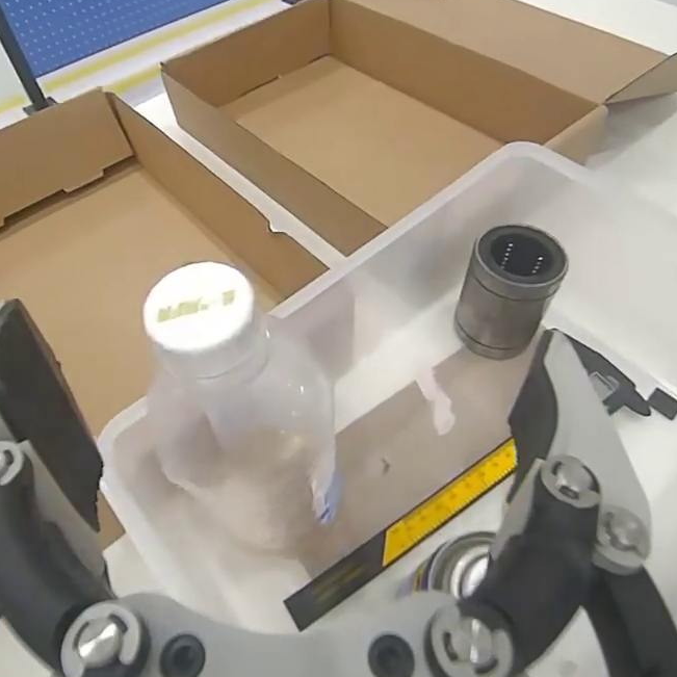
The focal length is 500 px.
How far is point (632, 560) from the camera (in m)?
0.077
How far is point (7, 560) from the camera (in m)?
0.072
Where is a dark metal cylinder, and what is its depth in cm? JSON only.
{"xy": [488, 310], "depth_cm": 28.8}
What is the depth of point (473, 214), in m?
0.297
